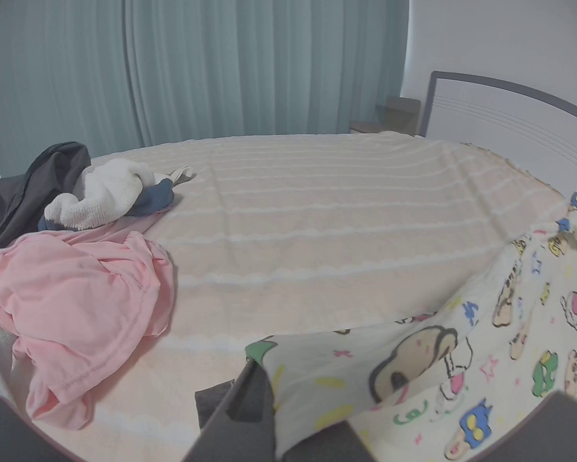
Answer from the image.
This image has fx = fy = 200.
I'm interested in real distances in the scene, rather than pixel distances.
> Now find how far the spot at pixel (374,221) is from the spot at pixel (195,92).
About 119.2 centimetres, straight-line.
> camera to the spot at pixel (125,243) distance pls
I'd say 19.4 centimetres.
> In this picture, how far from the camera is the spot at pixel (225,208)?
The depth is 35.0 centimetres.
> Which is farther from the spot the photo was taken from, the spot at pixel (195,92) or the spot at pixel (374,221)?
My answer is the spot at pixel (195,92).
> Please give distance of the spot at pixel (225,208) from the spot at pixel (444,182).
They're about 58.8 centimetres apart.
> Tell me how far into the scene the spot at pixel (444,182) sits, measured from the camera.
Roughly 48.9 centimetres.
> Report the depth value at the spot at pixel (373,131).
120.5 centimetres from the camera.
